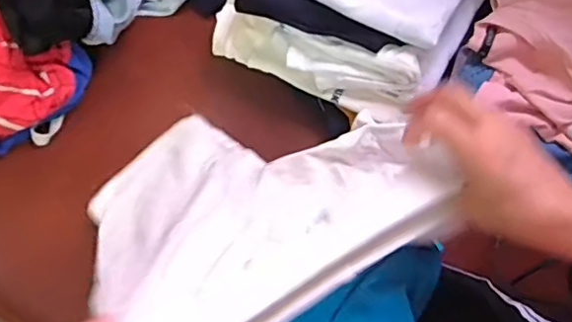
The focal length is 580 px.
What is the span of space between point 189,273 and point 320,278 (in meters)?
0.101

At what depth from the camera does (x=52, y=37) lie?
65.1 centimetres

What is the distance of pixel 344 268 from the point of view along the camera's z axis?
41.3cm

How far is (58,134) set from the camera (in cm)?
70.8

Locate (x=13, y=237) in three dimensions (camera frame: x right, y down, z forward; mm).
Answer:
(-286, 79, 701)

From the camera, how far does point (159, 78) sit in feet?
2.322

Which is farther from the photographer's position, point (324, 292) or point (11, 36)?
point (11, 36)

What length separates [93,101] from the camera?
2.327 ft

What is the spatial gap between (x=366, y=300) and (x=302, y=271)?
9.1cm

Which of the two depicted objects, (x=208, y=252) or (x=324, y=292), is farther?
(x=208, y=252)

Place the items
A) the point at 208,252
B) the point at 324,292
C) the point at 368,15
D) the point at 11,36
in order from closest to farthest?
1. the point at 324,292
2. the point at 208,252
3. the point at 368,15
4. the point at 11,36

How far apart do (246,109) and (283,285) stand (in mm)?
311

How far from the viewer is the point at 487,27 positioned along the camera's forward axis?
0.556m

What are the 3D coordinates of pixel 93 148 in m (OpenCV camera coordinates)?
(-0.210, -0.016, 0.707)

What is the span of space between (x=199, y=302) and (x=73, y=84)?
1.192 feet

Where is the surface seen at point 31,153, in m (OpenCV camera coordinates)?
(-0.275, -0.011, 0.709)

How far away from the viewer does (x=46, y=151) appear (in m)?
0.707

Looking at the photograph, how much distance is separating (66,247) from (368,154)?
0.351 m

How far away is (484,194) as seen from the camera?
38.6cm

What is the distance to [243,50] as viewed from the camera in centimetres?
63.6

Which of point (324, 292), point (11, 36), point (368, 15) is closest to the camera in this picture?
point (324, 292)

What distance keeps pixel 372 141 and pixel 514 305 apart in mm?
198

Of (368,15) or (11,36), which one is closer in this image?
(368,15)
